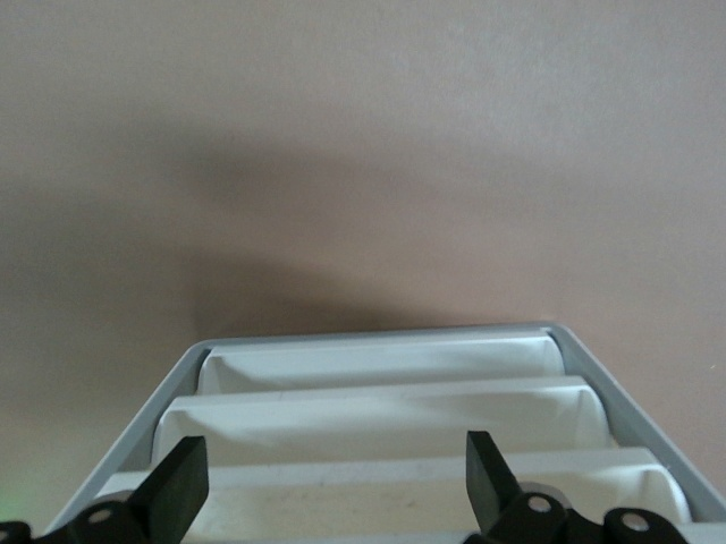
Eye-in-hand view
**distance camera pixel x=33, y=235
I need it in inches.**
12.1 in

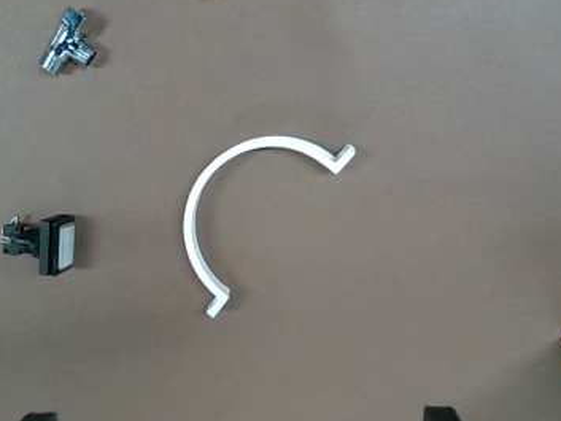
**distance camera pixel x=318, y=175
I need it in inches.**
22.0 in

